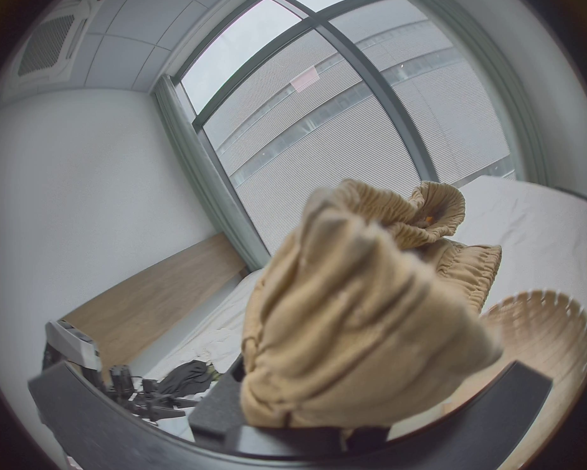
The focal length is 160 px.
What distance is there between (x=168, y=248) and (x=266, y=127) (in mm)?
1198

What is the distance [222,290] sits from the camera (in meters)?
1.229

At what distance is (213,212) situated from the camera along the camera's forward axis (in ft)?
4.539

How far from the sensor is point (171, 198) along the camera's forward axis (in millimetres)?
1165

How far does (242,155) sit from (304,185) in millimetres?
619

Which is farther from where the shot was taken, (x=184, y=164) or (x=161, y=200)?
(x=184, y=164)

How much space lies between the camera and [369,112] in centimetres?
89.2

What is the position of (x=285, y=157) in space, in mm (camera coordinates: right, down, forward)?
(-59, -598, 1190)

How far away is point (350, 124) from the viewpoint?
37.81 inches

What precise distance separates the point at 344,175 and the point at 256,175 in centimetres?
71.3

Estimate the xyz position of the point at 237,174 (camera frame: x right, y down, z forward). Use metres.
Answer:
(-0.505, -0.550, 1.385)

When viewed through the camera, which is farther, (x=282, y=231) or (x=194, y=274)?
(x=282, y=231)

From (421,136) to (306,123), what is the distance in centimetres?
77.6

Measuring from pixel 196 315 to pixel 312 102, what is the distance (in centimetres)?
172.1

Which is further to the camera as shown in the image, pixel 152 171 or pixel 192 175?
pixel 192 175

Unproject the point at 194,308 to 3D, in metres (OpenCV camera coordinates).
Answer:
(-0.670, 0.497, 0.943)

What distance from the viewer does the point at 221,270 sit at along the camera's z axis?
4.130ft

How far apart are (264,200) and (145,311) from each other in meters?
1.186

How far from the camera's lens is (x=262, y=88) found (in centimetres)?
103.4

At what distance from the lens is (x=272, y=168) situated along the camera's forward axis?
1.256 meters

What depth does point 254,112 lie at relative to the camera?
3.716ft
